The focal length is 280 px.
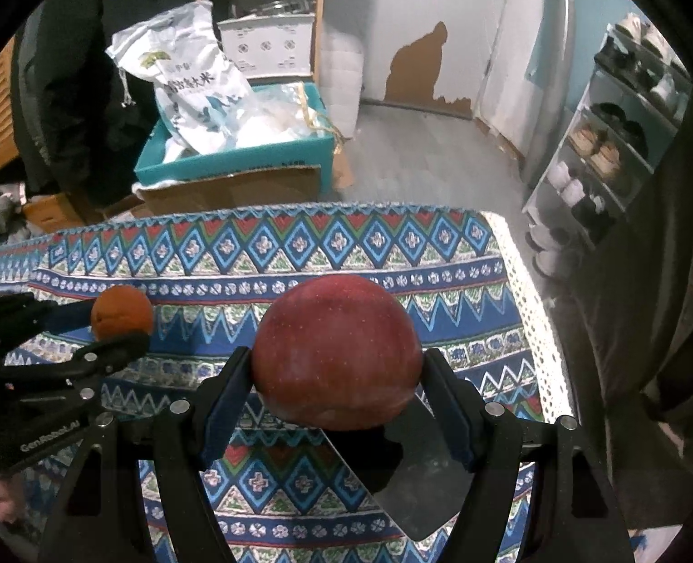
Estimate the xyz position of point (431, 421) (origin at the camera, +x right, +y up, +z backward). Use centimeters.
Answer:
(6.5, -10.6, -18.8)

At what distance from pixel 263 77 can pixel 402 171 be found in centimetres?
63.2

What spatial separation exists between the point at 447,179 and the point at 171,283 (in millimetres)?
1038

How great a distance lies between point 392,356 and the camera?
0.097 metres

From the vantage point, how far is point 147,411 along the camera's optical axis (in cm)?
17.4

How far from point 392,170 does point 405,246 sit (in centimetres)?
82.5

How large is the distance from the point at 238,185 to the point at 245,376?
0.413m

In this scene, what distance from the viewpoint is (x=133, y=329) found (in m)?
0.128

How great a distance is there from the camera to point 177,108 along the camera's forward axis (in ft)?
1.206

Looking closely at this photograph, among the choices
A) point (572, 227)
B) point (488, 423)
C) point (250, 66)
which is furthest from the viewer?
point (572, 227)

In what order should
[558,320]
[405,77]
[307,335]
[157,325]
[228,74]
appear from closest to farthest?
1. [307,335]
2. [157,325]
3. [228,74]
4. [558,320]
5. [405,77]

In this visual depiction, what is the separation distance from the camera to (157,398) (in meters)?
0.182

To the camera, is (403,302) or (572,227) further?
(572,227)

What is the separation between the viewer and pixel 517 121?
3.709ft

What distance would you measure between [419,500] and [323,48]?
3.620ft

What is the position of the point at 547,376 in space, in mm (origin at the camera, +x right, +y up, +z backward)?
(180, -84, -192)

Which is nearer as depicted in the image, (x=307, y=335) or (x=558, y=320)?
(x=307, y=335)

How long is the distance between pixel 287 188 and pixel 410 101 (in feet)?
4.314

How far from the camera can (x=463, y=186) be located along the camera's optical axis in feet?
3.259

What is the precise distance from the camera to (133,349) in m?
0.123

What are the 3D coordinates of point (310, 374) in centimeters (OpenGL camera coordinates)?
(-1.2, -3.2, -9.2)

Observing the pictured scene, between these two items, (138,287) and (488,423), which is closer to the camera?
(488,423)

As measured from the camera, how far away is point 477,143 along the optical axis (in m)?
1.238
